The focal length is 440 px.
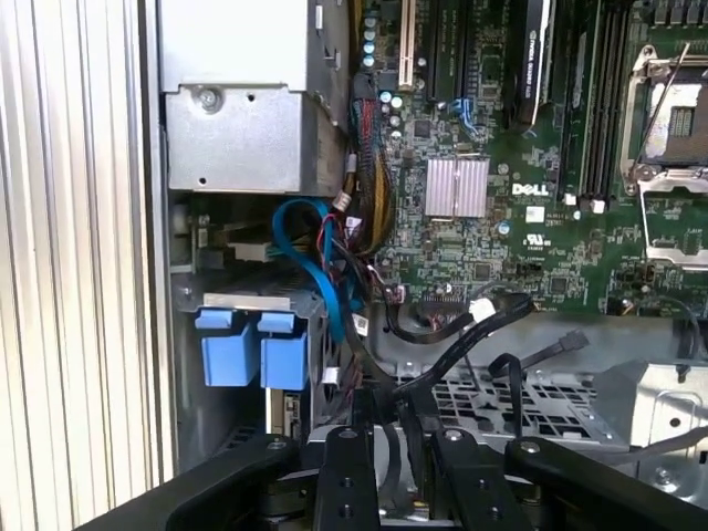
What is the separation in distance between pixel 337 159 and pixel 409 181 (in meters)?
0.06

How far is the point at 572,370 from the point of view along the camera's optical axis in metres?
0.35

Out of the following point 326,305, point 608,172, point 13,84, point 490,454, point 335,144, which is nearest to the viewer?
point 490,454

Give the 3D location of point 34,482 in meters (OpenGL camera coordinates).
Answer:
(-0.318, -0.211, -0.430)

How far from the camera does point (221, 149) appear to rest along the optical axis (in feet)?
0.64

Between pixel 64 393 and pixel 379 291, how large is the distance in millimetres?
319

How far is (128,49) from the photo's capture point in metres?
0.36

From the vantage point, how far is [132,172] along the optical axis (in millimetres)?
374

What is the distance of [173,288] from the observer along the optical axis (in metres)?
0.22

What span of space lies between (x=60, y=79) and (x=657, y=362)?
49.4 centimetres

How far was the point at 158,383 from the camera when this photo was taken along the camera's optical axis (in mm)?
214

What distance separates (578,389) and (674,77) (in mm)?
237

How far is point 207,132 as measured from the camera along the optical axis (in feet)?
0.64

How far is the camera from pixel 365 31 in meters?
0.31

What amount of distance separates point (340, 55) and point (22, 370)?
0.41m

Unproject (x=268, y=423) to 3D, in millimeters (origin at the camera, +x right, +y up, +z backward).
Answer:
(-46, -81, -231)

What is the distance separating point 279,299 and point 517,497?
142mm

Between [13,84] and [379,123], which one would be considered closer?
[379,123]

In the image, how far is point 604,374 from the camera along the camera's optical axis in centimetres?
29.9

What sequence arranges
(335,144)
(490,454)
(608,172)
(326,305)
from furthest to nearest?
1. (608,172)
2. (335,144)
3. (326,305)
4. (490,454)

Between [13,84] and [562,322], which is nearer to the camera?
[562,322]

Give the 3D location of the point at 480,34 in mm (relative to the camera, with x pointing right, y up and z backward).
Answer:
(89, 168, -308)
